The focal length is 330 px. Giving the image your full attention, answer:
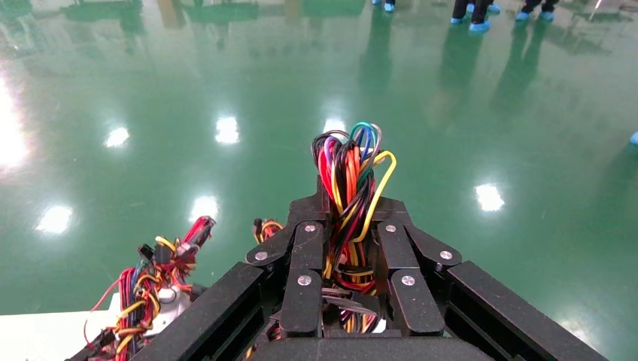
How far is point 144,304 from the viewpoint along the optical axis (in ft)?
1.140

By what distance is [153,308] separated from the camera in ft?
1.180

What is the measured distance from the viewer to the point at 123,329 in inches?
12.72

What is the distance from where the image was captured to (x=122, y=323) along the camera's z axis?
33.0 cm

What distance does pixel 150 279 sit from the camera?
37.0 cm
